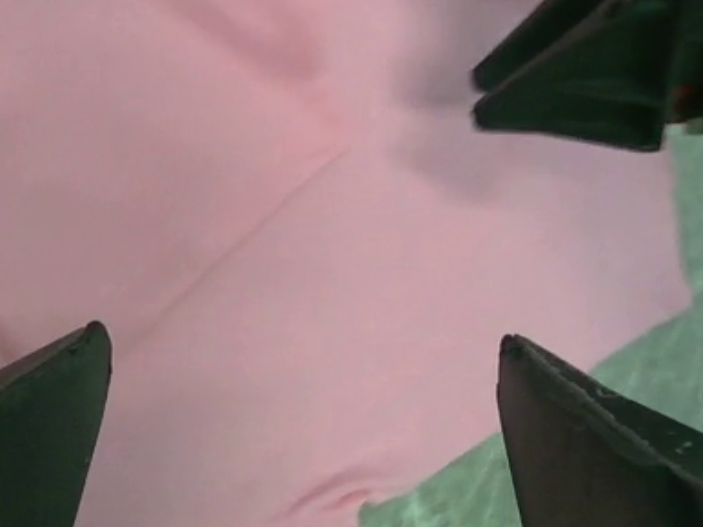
(1) What's the range from the camera to the shirt located at (115, 95)?
Solution: About 0.276m.
(2) dist the shirt located at (115, 95) to the surface at (69, 477)?
Solution: About 0.187m.
(3) If you measured straight from the surface at (295, 175) to the surface at (277, 100) with a ruler, what would you get?
Solution: About 0.036m.
(4) please estimate depth for the surface at (382, 73)
Solution: About 0.381m.
(5) Answer this for the image: the surface at (175, 304) closer to the camera than the surface at (64, 462)?
Solution: No.
(6) What's the z-distance of the surface at (197, 366) from the camera?
Solution: About 0.312m.
(7) From where this photo was taken, how far away is the surface at (295, 175)?
Solution: About 0.343m.
(8) The surface at (382, 73) and the surface at (175, 304): distance?
Solution: About 0.170m.
